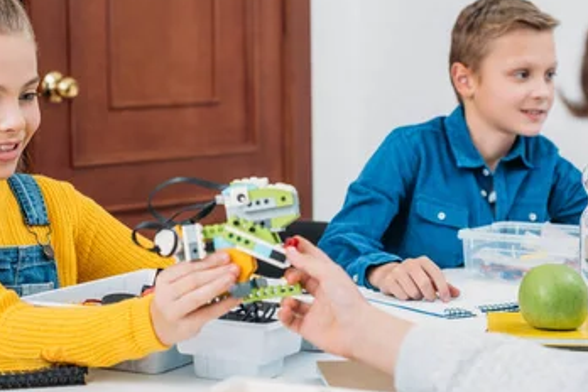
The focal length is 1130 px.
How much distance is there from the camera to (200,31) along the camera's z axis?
3164mm

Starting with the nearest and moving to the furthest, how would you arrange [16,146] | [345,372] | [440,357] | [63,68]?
[440,357]
[345,372]
[16,146]
[63,68]

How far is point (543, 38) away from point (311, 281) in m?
1.40

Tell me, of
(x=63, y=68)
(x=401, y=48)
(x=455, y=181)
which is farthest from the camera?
(x=401, y=48)

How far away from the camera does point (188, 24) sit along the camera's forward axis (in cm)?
312

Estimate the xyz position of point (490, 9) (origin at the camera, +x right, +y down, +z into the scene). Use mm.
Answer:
(424, -402, 2439)

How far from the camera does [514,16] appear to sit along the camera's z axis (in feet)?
7.86

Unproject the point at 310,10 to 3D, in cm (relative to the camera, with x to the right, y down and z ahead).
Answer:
(5, -57, 349)

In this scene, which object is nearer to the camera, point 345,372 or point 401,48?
point 345,372

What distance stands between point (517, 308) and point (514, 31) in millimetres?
1001

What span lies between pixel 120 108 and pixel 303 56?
0.73 meters

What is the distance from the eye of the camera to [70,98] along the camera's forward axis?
2823mm

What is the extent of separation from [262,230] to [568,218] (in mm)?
1384

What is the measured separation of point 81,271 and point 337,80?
73.1 inches

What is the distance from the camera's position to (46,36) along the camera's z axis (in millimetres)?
2767

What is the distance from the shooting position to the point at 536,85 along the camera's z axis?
238 cm

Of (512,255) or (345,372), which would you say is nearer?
(345,372)

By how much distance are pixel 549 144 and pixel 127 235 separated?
1.00 m

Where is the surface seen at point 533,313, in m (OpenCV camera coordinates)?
(0.29, 0.14, 1.38)

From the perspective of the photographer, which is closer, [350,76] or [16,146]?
[16,146]

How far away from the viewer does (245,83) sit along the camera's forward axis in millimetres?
3338

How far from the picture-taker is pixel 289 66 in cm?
344

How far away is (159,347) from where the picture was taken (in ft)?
4.12
